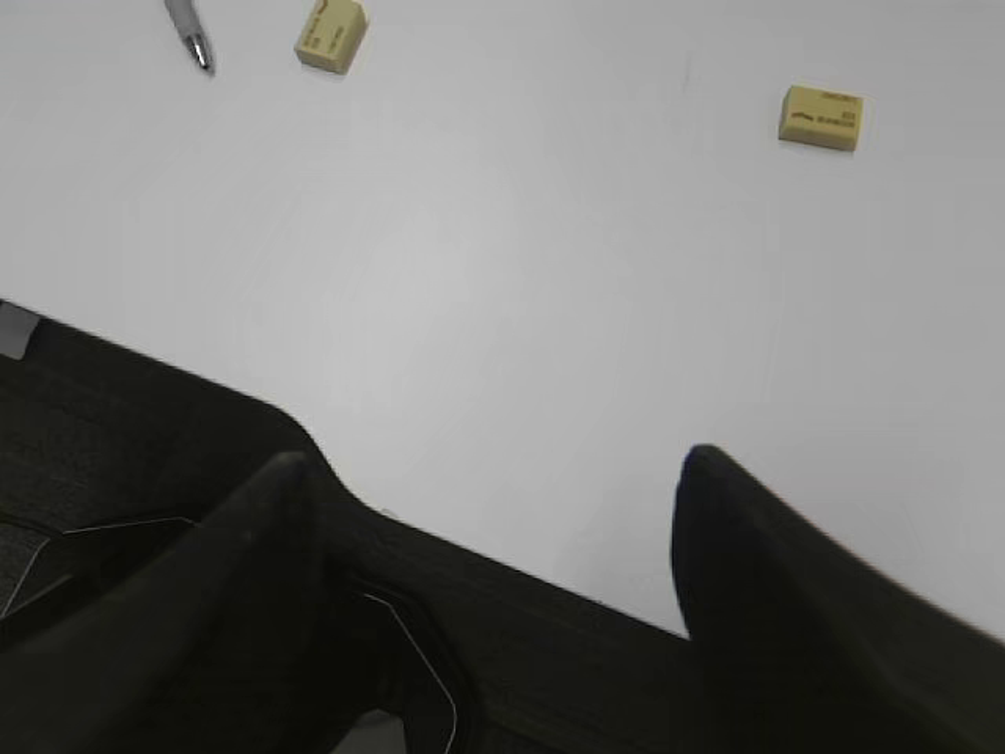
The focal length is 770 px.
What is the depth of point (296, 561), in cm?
10.8
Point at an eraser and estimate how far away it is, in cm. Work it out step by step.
Pixel: (822, 118)
Edge pixels: (782, 111), (859, 125)
Apparent size = sqrt((859 - 782)^2 + (125 - 111)^2) = 78 px
Real size: about 3.3 cm
Depth = focal length * real size / apparent size = 770 * 3.3 / 78 = 32.6 cm
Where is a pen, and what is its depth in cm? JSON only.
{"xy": [186, 30], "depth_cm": 36.0}
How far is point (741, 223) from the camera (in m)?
0.336
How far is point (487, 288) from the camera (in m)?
0.331
